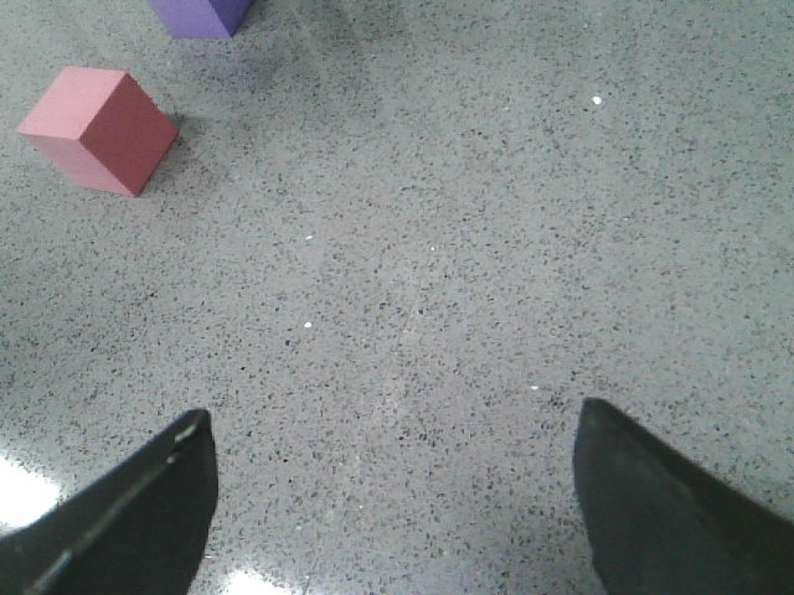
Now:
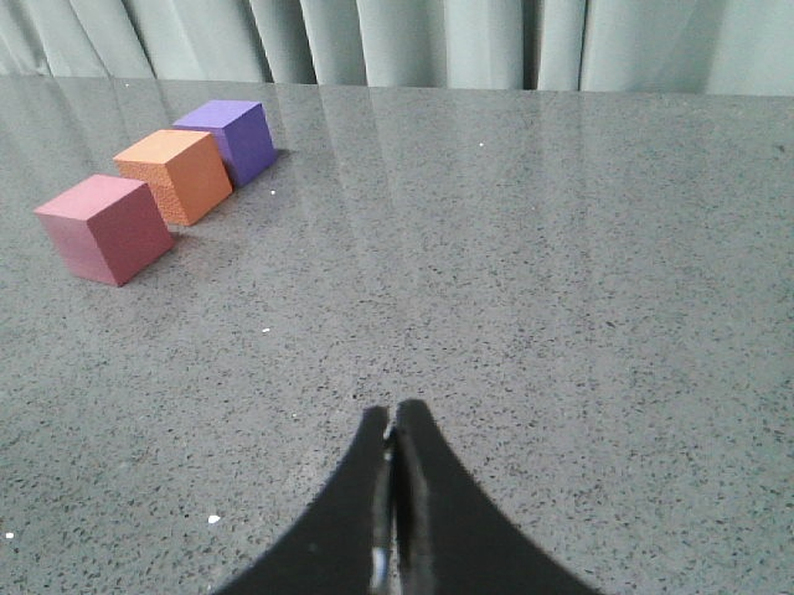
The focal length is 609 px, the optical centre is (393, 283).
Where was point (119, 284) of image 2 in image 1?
[135, 194]
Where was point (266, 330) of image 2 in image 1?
[308, 237]
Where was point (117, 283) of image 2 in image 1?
[132, 193]
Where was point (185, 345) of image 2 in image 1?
[228, 265]
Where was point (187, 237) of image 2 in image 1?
[189, 119]
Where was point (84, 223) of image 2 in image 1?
[77, 142]
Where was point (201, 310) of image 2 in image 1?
[232, 218]
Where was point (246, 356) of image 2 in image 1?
[295, 273]
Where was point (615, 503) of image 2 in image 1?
[712, 412]
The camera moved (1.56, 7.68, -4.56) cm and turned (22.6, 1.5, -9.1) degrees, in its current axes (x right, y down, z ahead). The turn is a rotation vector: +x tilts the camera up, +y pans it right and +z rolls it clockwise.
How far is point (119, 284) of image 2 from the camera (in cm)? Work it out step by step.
Same point in image 1: (135, 194)
Lens distortion: small
Corrected for the turn = (135, 194) rotated by (-22.6, -1.5, 9.1) degrees = (112, 395)
Shift in y = 395 - 284 = 111 px
Pixels from centre = 395 - 283 = 112 px
Depth = (focal length × move down - pixels from centre × move ahead) / shift = (609 × 7.68 - 112 × (-4.56)) / 111 = (4677.12 - (-510.72)) / 111 = 5187.84 / 111 = 46.7 cm
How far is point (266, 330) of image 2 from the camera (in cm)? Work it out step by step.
Same point in image 1: (308, 237)
Lens distortion: small
Corrected for the turn = (308, 237) rotated by (-22.6, -1.5, 9.1) degrees = (276, 468)
Shift in y = 468 - 330 = 138 px
Pixels from centre = 468 - 283 = 185 px
Depth = (focal length × move down - pixels from centre × move ahead) / shift = (609 × 7.68 - 185 × (-4.56)) / 138 = (4677.12 - (-843.6)) / 138 = 5520.72 / 138 = 40.0 cm
